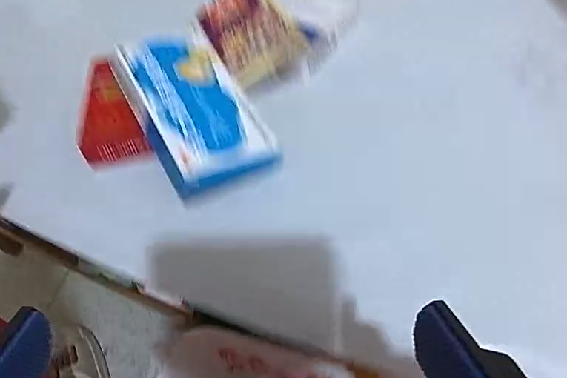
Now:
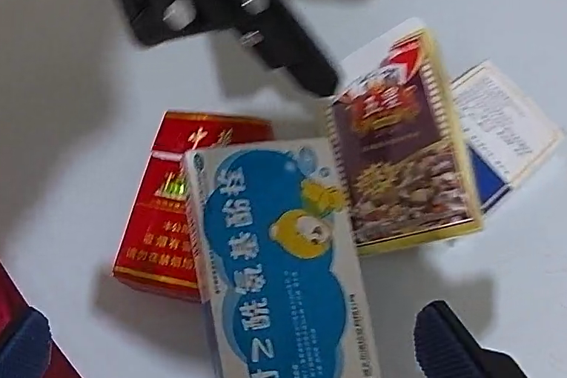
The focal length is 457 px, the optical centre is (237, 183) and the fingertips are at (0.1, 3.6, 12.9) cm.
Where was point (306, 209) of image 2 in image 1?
[194, 59]
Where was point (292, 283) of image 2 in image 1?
[197, 95]
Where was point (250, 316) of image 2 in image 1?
[176, 114]
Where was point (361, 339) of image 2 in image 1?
[253, 120]
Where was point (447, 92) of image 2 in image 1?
out of view
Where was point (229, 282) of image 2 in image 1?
[158, 100]
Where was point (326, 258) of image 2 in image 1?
[214, 81]
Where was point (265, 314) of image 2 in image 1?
[185, 111]
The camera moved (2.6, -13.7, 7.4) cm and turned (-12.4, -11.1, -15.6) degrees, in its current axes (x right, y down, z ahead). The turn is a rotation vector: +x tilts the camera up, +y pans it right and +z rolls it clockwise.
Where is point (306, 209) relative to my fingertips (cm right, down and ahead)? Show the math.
In image 1: (194, 59)
Lens distortion: small
Without the rotation = (194, 59) rotated by (12.4, 11.1, 15.6) degrees = (335, -52)
Shift in y = -52 − 209 = -261 px
Pixels from centre = -52 − 183 = -235 px
Depth = (focal length × move down − pixels from centre × move ahead) ÷ shift = (457 × (-13.7) − (-235) × 7.4) ÷ (-261) = (-6260.9 − (-1739)) ÷ (-261) = -4521.9 ÷ (-261) = 17.3 cm
Right of the camera = (x − centre x) × depth ÷ focal length = (306 − 237) × 17.3 ÷ 457 = 2.6 cm
Down from the camera = (y − centre y) × depth ÷ focal length = (209 − 183) × 17.3 ÷ 457 = 1.0 cm
Offset = (right, down, depth) − fingertips = (2.6, 1.0, 17.3) − (0.1, 3.6, 12.9) = (2.5, -2.6, 4.4) cm
Between the fingers? no
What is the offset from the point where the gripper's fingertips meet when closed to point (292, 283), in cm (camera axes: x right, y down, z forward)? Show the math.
In image 1: (197, 95)
Lens distortion: small
Without the rotation = (197, 95) rotated by (12.4, 11.1, 15.6) degrees = (327, -10)
Shift in y = -10 − 283 = -293 px
Pixels from centre = -10 − 183 = -193 px
Depth = (focal length × move down − pixels from centre × move ahead) ÷ shift = (457 × (-13.7) − (-193) × 7.4) ÷ (-293) = (-6260.9 − (-1428.2)) ÷ (-293) = -4832.7 ÷ (-293) = 16.5 cm
Right of the camera = (x − centre x) × depth ÷ focal length = (292 − 237) × 16.5 ÷ 457 = 2.0 cm
Down from the camera = (y − centre y) × depth ÷ focal length = (283 − 183) × 16.5 ÷ 457 = 3.6 cm
Offset = (right, down, depth) − fingertips = (2.0, 3.6, 16.5) − (0.1, 3.6, 12.9) = (1.9, 0.0, 3.6) cm
Between the fingers? no
